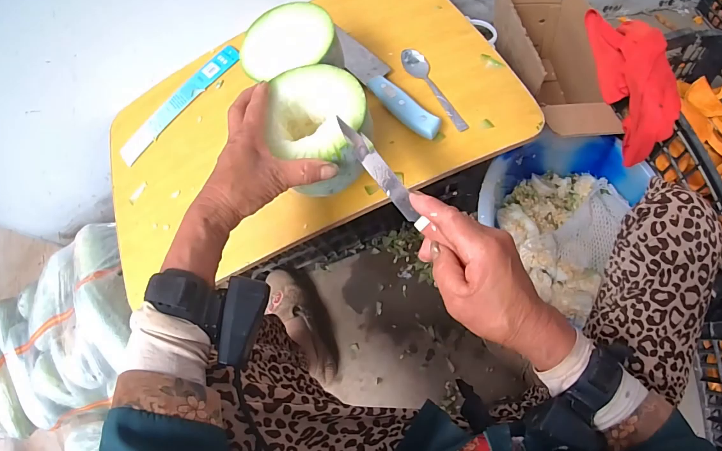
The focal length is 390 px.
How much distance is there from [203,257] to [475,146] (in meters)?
0.32

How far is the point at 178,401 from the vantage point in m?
0.23

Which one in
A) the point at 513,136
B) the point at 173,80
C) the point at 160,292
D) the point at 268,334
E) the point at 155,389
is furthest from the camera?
the point at 173,80

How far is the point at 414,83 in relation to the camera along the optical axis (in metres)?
0.48

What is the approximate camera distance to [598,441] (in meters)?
0.24

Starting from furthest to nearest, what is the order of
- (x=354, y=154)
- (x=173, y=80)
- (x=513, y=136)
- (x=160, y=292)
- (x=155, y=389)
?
(x=173, y=80)
(x=513, y=136)
(x=354, y=154)
(x=160, y=292)
(x=155, y=389)

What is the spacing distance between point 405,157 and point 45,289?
0.74 metres

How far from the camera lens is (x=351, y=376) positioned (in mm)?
673

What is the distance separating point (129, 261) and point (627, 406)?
0.61 metres

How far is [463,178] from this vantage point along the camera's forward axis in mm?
613

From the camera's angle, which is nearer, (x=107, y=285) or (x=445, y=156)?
(x=445, y=156)

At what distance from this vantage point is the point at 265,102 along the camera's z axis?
0.36 meters

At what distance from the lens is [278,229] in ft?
1.50

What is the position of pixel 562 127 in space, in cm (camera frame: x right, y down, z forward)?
(30.5, -16.1, 53.5)

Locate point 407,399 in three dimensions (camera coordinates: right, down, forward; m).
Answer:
(0.083, 0.304, 0.638)

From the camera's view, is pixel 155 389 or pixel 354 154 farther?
pixel 354 154

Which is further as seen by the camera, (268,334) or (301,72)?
(268,334)

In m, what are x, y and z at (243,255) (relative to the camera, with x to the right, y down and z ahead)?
(-0.141, 0.033, 0.461)

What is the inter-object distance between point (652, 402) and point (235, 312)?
0.35 m

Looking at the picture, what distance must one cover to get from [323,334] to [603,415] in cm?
52.7

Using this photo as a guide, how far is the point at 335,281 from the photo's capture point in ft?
2.42

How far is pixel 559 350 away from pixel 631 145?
1.405 ft

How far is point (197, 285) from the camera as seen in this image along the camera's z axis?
27.2cm
